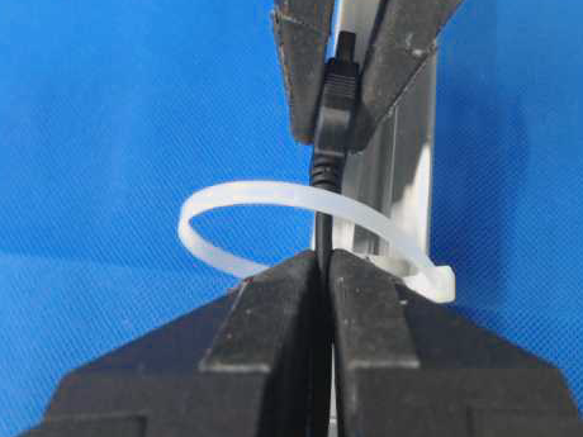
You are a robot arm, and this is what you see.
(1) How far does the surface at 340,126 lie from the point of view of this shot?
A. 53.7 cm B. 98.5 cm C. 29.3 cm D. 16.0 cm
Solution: D.
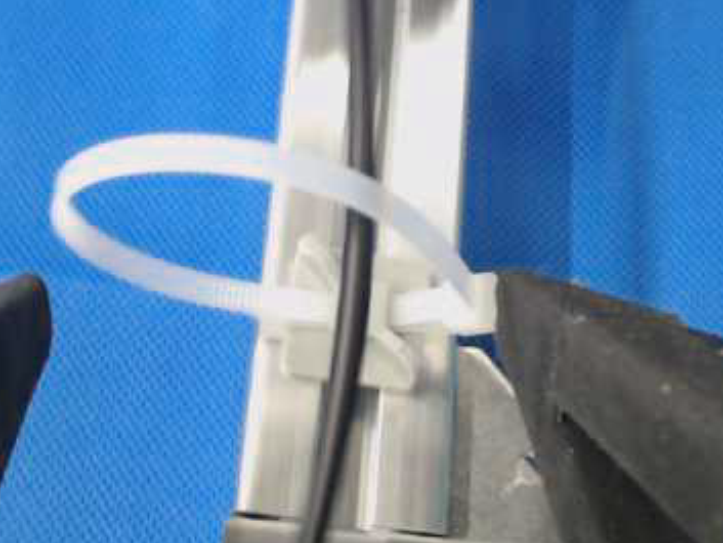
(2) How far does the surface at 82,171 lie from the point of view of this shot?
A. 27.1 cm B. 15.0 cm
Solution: B.
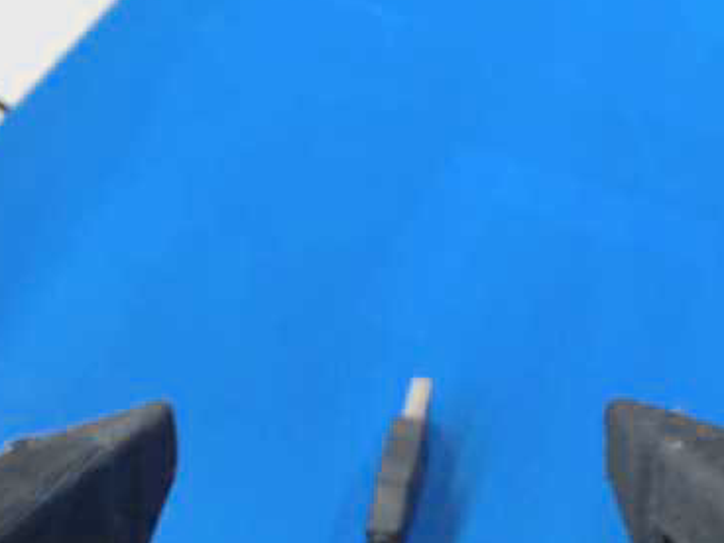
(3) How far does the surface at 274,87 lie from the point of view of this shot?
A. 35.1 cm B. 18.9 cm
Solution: A.
